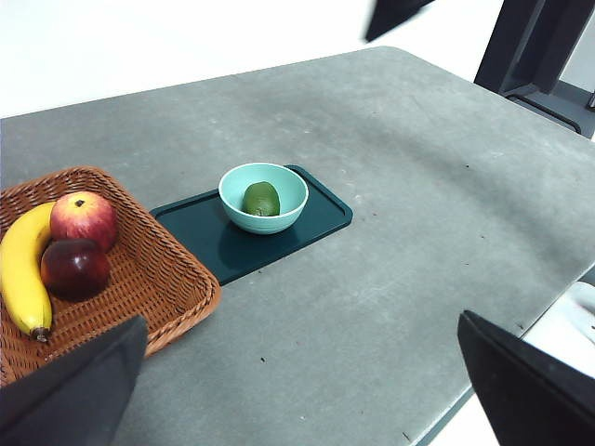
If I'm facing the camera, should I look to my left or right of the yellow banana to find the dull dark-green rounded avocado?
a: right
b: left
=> b
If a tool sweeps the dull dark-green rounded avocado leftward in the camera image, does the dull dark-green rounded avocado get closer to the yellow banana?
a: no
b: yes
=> b
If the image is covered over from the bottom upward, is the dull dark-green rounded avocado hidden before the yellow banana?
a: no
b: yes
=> a
